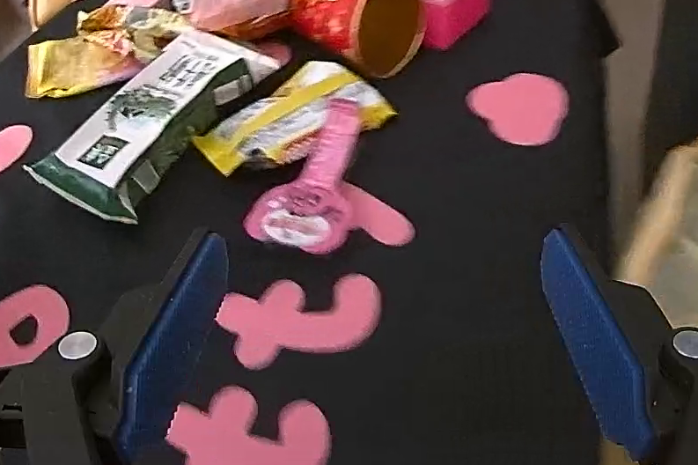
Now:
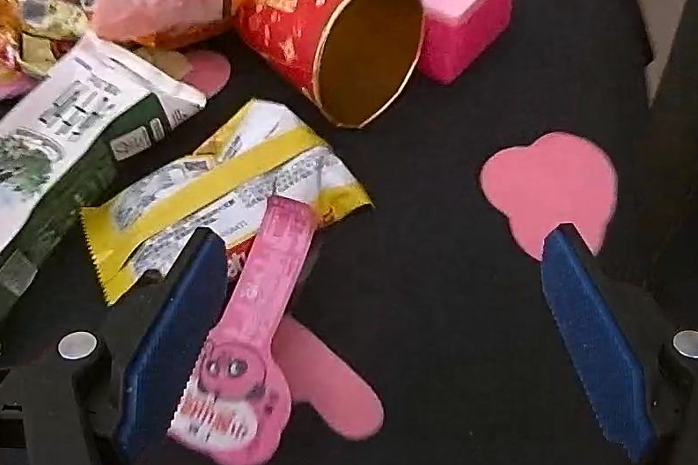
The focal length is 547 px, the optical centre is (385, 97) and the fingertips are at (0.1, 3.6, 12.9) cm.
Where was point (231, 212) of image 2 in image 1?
[306, 116]
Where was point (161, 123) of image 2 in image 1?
[248, 79]
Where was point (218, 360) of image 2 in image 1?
[299, 196]
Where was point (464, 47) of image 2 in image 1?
[454, 21]
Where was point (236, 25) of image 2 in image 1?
[293, 19]
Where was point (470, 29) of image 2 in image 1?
[457, 8]
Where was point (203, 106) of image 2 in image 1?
[276, 68]
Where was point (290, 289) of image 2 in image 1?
[346, 155]
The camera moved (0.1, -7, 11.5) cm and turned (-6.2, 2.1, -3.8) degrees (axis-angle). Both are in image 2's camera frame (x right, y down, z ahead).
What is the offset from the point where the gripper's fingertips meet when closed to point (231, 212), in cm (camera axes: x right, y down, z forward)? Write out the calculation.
In image 1: (306, 116)
Lens distortion: small
Without the rotation = (306, 116) rotated by (6.2, -2.1, 3.8) degrees = (286, 51)
Parallax in y = 51 - 212 = -161 px
Pixels from centre = 51 - 97 = -46 px
Depth = (focal length × move down - pixels from centre × move ahead) / parallax = (547 × (-7) - (-46) × 11.5) / (-161) = (-3829 - (-529)) / (-161) = -3300 / (-161) = 20.5 cm
Right of the camera ≈ -6.0 cm
Down from the camera ≈ 4.5 cm
From the fingertips = (right, down, depth) - fingertips = (-6.0, 4.5, 20.5) - (0.1, 3.6, 12.9) = (-6.1, 0.9, 7.6) cm
Between the fingers? no
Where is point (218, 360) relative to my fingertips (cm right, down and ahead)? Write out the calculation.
In image 1: (299, 196)
Lens distortion: too large to triangulate
Depth by eye ≈ 16.1 cm
Right of the camera ≈ -5.6 cm
Down from the camera ≈ 8.7 cm
From the fingertips = (right, down, depth) - fingertips = (-5.6, 8.7, 16.1) - (0.1, 3.6, 12.9) = (-5.7, 5.1, 3.2) cm
Between the fingers? no
